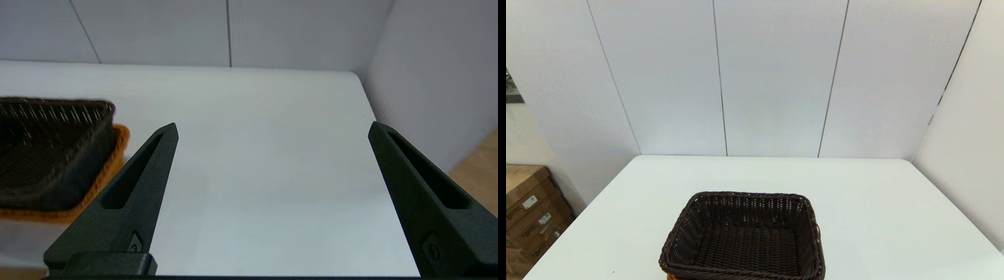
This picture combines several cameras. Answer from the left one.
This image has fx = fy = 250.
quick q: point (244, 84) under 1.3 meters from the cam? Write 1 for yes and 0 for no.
1
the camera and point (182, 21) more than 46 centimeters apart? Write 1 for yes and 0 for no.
1
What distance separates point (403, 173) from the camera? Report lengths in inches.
3.8 inches
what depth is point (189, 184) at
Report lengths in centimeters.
50.8 centimeters
